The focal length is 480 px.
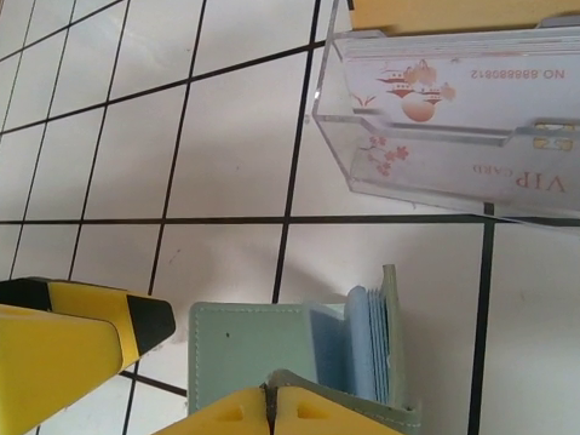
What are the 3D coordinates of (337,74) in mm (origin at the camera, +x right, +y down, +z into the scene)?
(25, -75, 258)

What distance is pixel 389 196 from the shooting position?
0.729 feet

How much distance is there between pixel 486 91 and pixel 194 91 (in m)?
0.213

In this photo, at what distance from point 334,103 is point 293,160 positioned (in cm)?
3.6

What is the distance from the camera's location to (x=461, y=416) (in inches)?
7.12

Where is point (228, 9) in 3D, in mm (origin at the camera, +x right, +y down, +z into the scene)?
(-42, -140, 326)

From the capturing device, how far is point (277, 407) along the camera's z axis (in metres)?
0.079

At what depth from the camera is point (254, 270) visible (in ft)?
0.841

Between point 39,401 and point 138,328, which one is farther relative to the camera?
point 138,328

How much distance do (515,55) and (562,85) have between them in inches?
0.65

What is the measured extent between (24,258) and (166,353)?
211 millimetres

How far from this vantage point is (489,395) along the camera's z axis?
17.8 cm

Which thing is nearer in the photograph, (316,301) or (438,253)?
(438,253)

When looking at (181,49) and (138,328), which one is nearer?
(138,328)

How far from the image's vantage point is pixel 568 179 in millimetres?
164

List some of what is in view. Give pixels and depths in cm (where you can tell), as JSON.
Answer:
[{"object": "clear box", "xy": [458, 182]}, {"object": "credit cards", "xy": [475, 78], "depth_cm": 16.2}]

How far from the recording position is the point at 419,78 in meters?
0.175

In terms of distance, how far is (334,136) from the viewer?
0.247 meters
